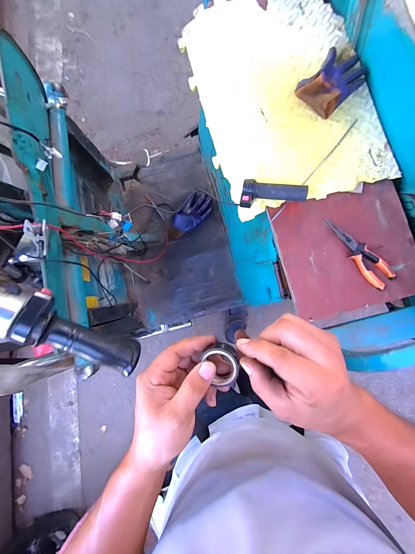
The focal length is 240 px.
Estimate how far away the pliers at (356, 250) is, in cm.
54.9
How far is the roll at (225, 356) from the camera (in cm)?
26.9
